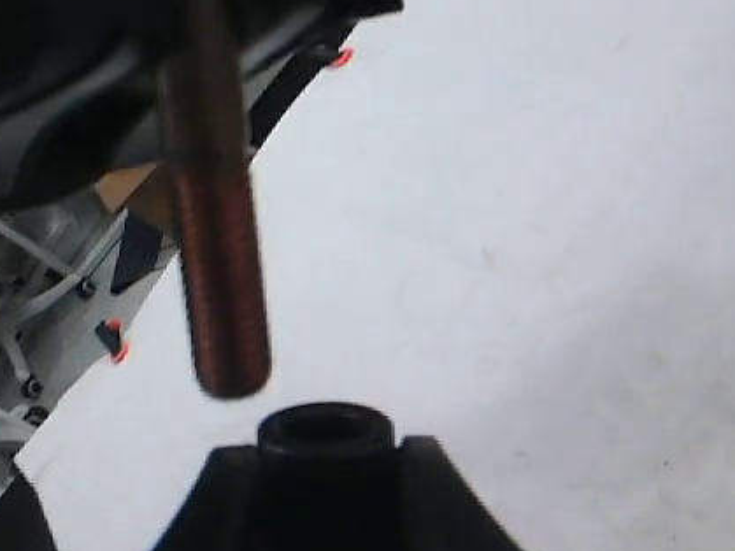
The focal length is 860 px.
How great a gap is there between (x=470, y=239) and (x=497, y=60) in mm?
152

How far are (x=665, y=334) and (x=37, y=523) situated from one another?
48.5cm

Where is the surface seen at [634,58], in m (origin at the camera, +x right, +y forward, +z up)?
(0.147, 0.483, 0.120)

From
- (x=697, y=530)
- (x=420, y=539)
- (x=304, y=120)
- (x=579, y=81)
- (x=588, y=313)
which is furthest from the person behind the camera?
(x=304, y=120)

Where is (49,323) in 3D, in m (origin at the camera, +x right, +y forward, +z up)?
(-1.061, 2.834, -0.161)

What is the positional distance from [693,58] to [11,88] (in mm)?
417

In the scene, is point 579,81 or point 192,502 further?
point 579,81

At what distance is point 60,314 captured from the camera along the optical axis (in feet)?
9.24

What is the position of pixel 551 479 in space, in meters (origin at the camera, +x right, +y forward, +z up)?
(0.076, 0.367, -0.085)

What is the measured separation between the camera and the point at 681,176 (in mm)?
413

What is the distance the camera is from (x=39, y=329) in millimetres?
2863

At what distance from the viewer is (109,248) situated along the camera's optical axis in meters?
2.85

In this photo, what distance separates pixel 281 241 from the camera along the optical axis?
0.63m

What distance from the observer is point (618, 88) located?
478 mm

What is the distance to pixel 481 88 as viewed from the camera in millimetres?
569

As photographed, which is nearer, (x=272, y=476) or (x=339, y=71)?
(x=272, y=476)

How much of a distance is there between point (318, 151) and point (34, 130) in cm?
57.1

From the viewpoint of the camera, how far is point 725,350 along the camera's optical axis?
0.35 metres

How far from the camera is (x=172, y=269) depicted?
737mm

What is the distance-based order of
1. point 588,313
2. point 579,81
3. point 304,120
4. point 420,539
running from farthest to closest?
point 304,120, point 579,81, point 588,313, point 420,539

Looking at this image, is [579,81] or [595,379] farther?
[579,81]

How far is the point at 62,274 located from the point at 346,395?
2646 millimetres

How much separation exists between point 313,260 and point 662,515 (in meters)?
0.32
